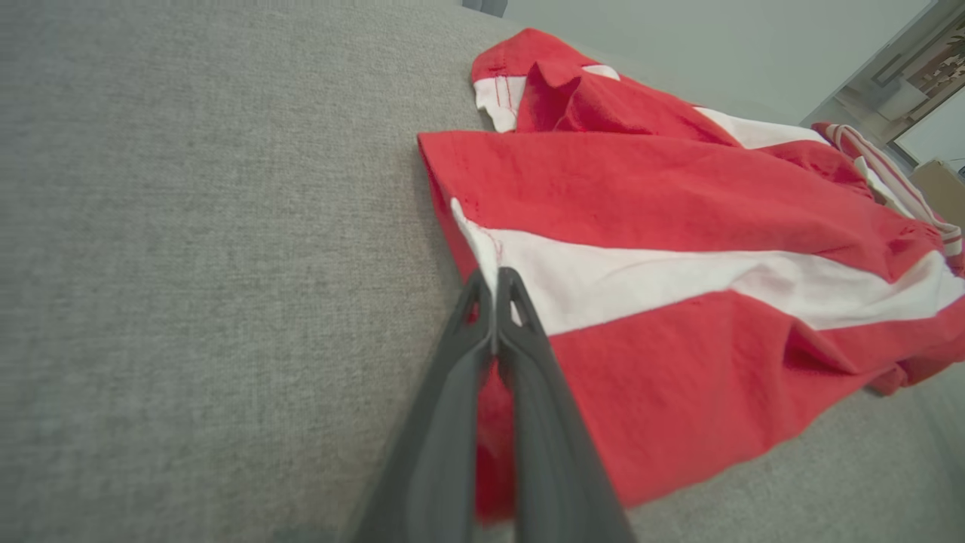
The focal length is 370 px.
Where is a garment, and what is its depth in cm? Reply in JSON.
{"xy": [742, 291], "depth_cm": 13.8}
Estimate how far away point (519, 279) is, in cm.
9.8
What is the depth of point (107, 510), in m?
0.064
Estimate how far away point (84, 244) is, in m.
0.086
